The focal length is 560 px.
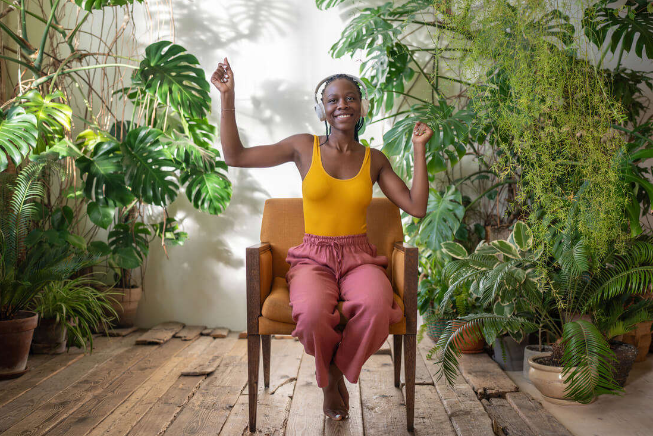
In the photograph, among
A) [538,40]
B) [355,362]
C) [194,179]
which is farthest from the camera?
[194,179]

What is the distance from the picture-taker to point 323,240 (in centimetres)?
207

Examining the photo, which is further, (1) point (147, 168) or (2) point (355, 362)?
(1) point (147, 168)

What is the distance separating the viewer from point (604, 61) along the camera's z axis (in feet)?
10.9

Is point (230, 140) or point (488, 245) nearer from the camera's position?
point (230, 140)

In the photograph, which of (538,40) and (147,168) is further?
(147,168)

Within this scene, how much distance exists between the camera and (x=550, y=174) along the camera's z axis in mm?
2242

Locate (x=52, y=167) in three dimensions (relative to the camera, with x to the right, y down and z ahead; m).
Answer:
(-1.36, -0.25, 2.82)

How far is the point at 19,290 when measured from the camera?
2.63 metres

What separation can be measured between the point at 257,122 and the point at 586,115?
2.03 metres

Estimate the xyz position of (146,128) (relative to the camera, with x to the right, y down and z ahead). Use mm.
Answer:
(-885, -439, 2778)

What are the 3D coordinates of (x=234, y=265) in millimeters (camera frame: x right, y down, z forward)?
(-594, 310, 3661)

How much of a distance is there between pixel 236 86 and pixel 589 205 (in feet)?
7.48

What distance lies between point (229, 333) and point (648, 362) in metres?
2.37

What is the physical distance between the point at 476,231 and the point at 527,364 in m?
0.97

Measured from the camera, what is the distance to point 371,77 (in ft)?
10.3

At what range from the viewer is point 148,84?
2.72 meters

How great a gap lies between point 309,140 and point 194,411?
3.69ft

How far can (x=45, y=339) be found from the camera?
299cm

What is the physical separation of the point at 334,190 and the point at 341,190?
24mm

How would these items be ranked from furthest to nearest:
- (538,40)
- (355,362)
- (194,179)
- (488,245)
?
(194,179) → (488,245) → (538,40) → (355,362)

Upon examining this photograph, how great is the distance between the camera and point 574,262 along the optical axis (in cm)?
225

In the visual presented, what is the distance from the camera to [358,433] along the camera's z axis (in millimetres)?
1940
